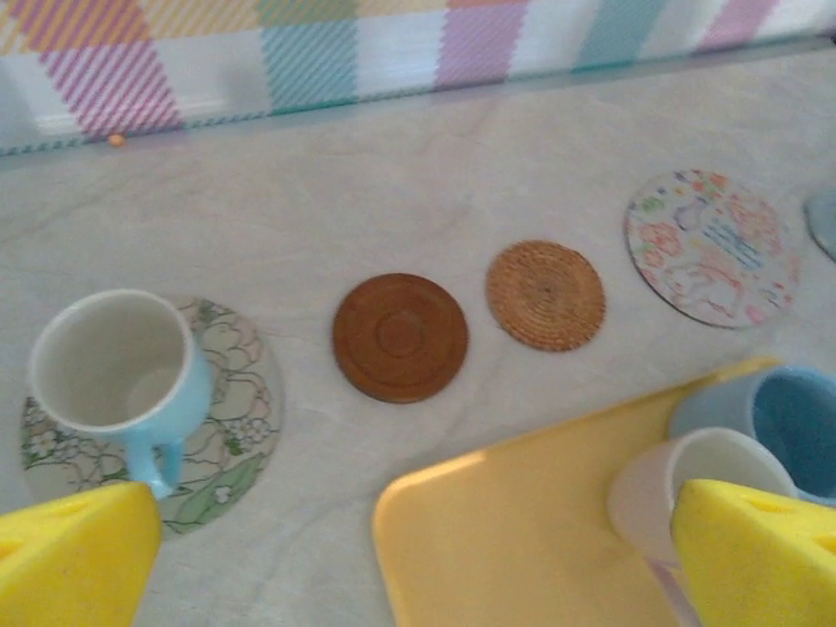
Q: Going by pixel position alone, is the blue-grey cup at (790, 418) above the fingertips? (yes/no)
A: yes
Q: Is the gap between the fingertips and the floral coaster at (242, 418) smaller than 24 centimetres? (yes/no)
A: no
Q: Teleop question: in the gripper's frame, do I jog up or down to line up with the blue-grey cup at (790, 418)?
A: down
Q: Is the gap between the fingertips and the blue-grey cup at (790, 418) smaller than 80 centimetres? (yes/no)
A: yes
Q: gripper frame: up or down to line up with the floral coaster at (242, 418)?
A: down
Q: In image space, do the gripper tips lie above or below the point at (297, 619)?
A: above
